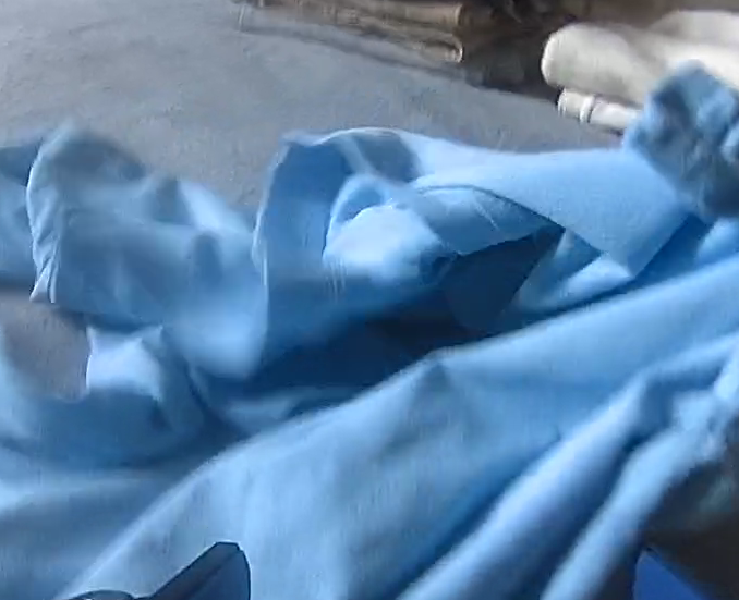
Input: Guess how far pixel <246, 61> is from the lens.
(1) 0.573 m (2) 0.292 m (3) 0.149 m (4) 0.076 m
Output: (1) 0.573 m
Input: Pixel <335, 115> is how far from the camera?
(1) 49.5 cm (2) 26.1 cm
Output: (1) 49.5 cm
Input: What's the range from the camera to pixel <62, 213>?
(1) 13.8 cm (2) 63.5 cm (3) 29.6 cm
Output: (3) 29.6 cm
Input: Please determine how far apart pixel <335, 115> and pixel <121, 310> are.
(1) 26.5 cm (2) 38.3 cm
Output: (1) 26.5 cm
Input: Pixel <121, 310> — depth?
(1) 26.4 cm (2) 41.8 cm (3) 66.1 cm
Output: (1) 26.4 cm
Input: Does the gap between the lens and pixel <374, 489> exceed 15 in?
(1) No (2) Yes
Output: (1) No
